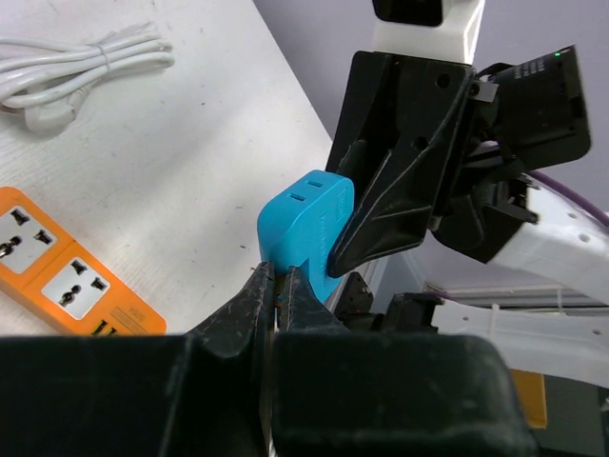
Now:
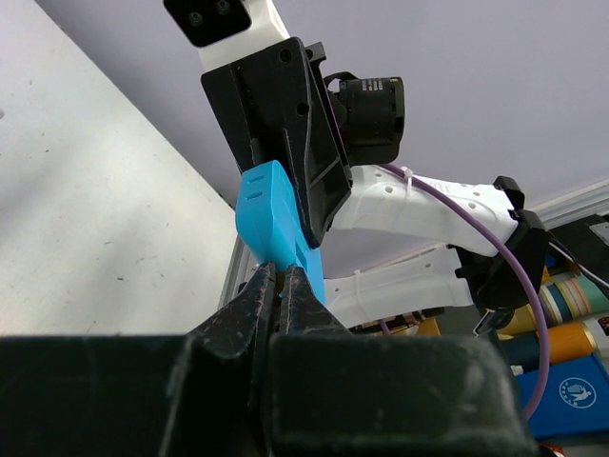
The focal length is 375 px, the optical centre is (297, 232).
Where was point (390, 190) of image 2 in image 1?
[586, 239]
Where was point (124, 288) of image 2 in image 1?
[244, 257]
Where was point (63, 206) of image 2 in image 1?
[206, 163]
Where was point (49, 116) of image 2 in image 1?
[210, 68]
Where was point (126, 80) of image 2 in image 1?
[286, 36]
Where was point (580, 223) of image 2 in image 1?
out of view
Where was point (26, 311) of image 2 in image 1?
[158, 264]
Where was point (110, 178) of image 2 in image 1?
[253, 140]
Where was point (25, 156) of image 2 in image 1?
[183, 107]
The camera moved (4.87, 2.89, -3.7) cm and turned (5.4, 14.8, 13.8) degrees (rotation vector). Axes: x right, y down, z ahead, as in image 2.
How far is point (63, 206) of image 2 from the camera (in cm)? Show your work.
Same point in image 1: (206, 163)
Lens distortion: small
Without the rotation = (206, 163) rotated by (-5.4, -14.8, -13.8) degrees = (85, 232)
Parallax in y = 232 - 206 = 26 px
Pixels from centre = 232 - 232 = 0 px
Depth = (focal length · move down - pixels from centre · move ahead) / parallax = (375 · 2.89 - 0 · (-3.7)) / 26 = (1083.75 - 0) / 26 = 1083.75 / 26 = 41.7 cm
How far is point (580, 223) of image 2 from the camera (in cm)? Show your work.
Same point in image 1: out of view, so can't triangulate
Depth by eye ≈ 68.1 cm
